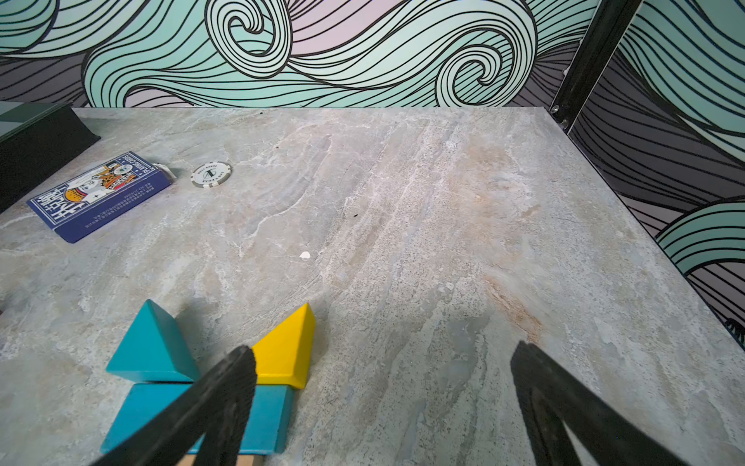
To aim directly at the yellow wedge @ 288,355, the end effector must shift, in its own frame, down.
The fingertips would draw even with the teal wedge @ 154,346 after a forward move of 4 centimetres.
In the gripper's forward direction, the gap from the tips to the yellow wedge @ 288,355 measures 4 centimetres.
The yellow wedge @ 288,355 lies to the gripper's left.
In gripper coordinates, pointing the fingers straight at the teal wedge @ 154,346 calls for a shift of 13 centimetres left and 3 centimetres down.
